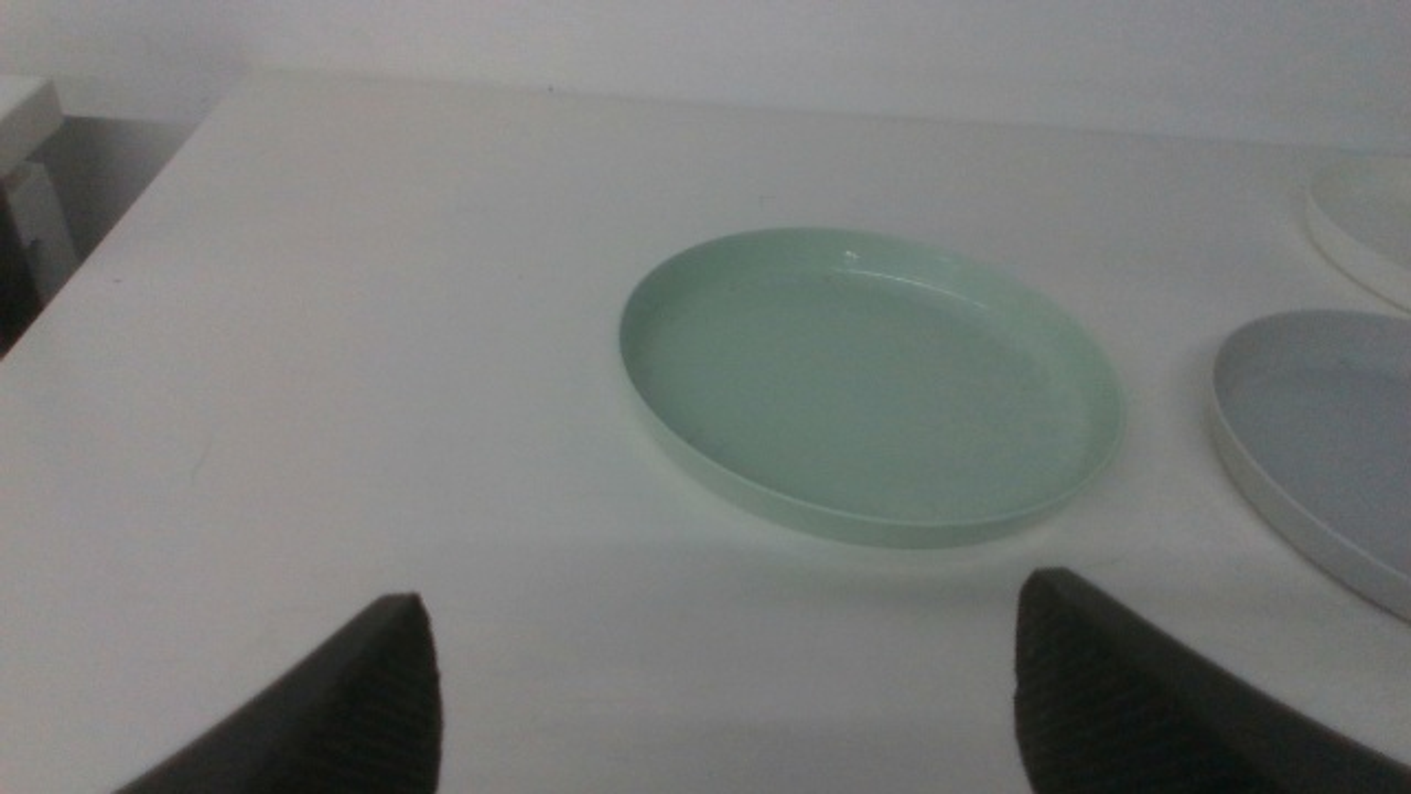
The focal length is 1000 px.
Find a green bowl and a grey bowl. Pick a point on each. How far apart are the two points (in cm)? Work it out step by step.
Green bowl: pixel (867, 380), depth ~ 38.2 cm
Grey bowl: pixel (1323, 442), depth ~ 37.8 cm
Gap across the image ~ 17.3 cm
Depth gap = 38.2 - 37.8 = 0.4 cm
Total distance = sqrt(gap across the image**2 + depth gap**2) = sqrt(17.3**2 + 0.4**2) = 17.3 cm
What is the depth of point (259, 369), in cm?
36.2
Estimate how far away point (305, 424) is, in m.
0.341
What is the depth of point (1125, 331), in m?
0.435
